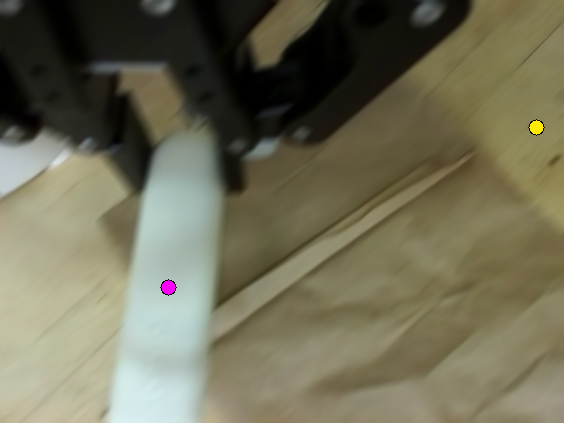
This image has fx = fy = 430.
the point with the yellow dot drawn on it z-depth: 22 cm
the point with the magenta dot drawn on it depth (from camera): 14 cm
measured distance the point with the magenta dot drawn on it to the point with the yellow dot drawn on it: 19 cm
